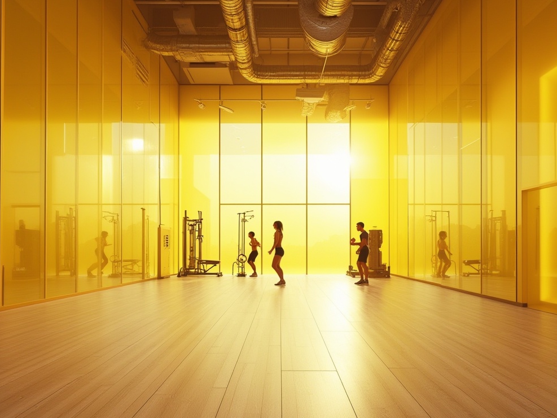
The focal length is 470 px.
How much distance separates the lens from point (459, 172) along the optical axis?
9.18m

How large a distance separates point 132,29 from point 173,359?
378 inches

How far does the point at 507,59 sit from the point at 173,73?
10.1 m

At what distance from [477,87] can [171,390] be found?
25.5 ft

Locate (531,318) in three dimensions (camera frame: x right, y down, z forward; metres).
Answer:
(3.00, 1.30, 5.61)

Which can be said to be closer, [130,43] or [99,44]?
[99,44]

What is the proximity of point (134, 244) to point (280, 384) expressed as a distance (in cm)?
852

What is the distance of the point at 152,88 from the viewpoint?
1230 centimetres

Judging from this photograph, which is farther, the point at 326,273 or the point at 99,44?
the point at 326,273

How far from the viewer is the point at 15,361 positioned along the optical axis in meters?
3.35

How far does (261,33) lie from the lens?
11.8 meters

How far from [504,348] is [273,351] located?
6.12 feet

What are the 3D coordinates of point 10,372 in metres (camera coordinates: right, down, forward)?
(-1.73, 1.06, 3.07)

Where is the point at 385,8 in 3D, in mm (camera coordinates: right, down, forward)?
(2241, -4195, 9871)

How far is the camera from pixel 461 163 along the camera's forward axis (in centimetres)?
907

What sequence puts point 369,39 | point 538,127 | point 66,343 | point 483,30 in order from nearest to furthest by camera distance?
point 66,343
point 538,127
point 483,30
point 369,39

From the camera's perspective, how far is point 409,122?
1282 cm

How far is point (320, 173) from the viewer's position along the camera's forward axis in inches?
593

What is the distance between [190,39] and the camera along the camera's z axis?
10.7m

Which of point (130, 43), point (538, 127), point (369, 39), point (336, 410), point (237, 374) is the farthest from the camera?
point (369, 39)

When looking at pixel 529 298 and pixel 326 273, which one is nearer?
pixel 529 298

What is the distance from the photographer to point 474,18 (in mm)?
8695

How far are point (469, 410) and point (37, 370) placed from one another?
265cm
